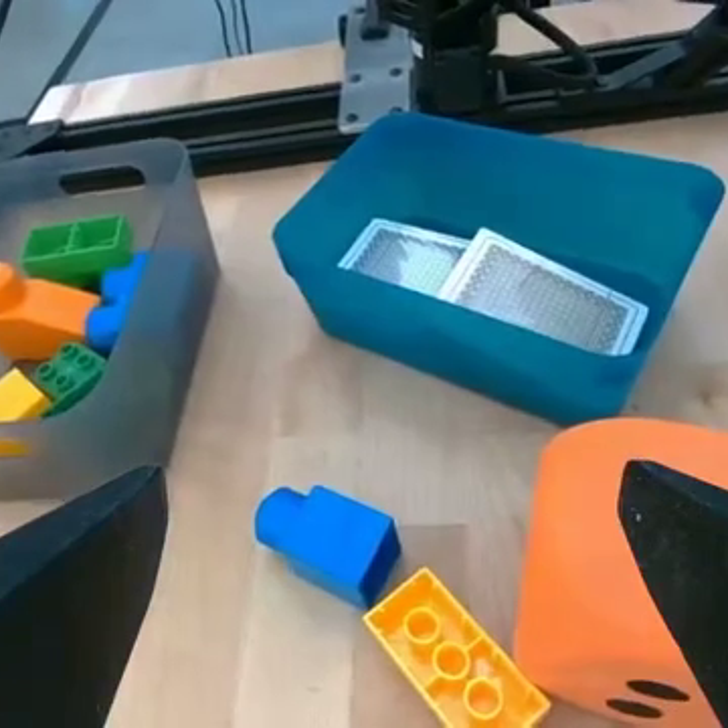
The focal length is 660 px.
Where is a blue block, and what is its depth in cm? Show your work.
Position in the image: (324, 544)
Edge pixels: (261, 500), (394, 573)
Size in the image = √((394 − 261)² + (573 − 500)²) = 152 px
Actual size ≈ 6.4 cm
Depth = focal length × actual size / size in the image = 660 × 6.4 / 152 = 27.8 cm
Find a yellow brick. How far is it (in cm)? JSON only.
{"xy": [456, 648], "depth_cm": 23.7}
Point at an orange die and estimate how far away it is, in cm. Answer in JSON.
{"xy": [583, 557], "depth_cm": 19.2}
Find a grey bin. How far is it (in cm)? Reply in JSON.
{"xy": [41, 322], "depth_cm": 37.2}
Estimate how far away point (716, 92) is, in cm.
41.8
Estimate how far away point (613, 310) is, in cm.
31.3
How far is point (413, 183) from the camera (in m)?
0.395
